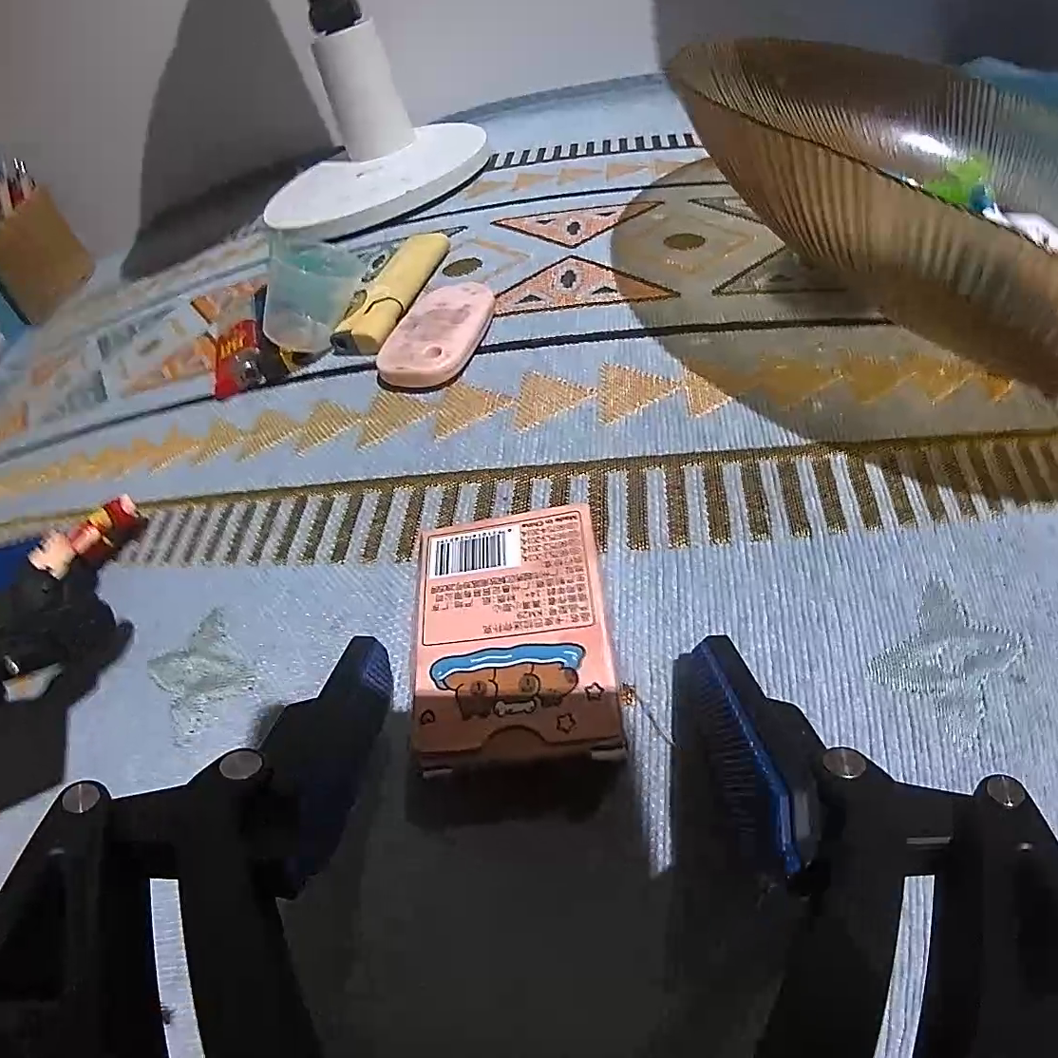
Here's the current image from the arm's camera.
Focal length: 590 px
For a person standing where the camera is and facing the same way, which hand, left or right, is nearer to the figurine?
left
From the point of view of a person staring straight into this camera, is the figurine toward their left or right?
right
